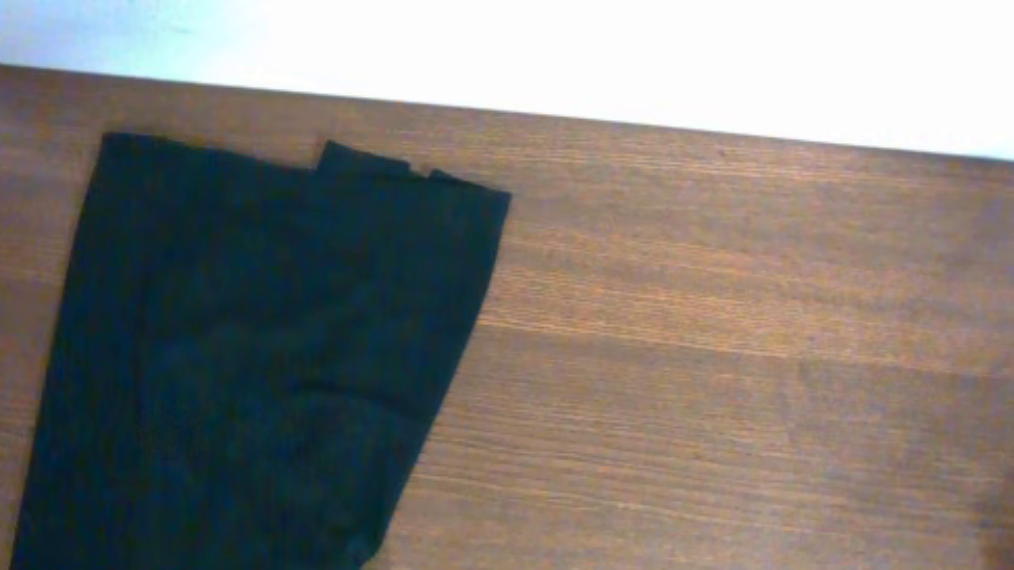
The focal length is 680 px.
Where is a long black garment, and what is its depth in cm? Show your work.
Pixel: (273, 290)
Edges: (42, 404), (408, 470)
Span in pixels = √((408 − 42)² + (470 − 404)²) = 372 px
Actual span ≈ 22.4 cm
Depth = focal length × actual span ÷ span in pixels = 680 × 22.4 ÷ 372 = 40.9 cm
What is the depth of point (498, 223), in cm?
42.9
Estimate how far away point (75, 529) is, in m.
0.384
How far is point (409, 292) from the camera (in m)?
0.418
